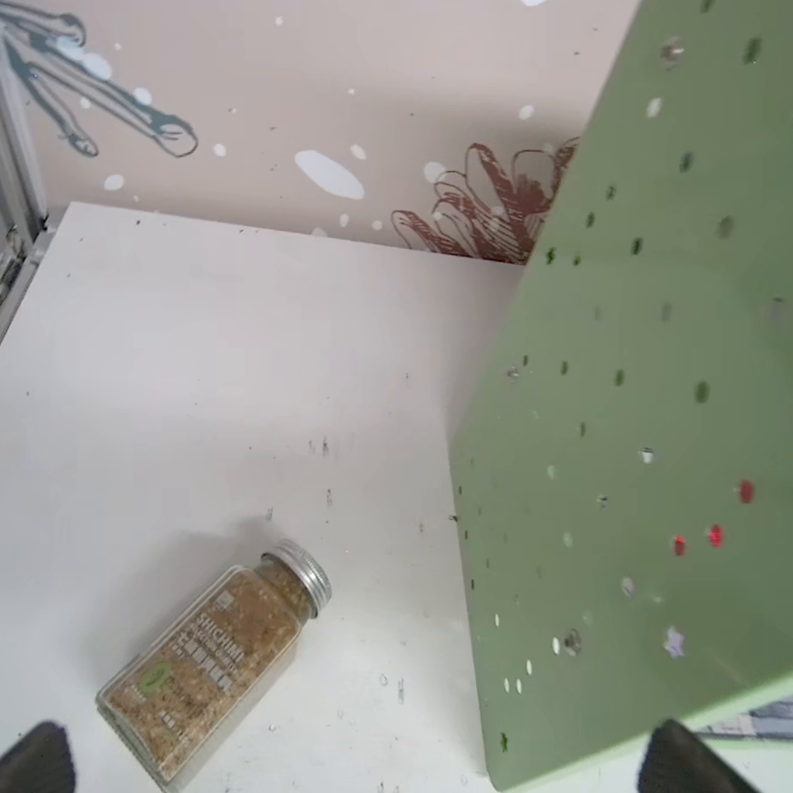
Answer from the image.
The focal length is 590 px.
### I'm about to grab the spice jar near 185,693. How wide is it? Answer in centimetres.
My estimate is 5.2 centimetres.

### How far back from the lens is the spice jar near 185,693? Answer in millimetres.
I'd say 264 millimetres.

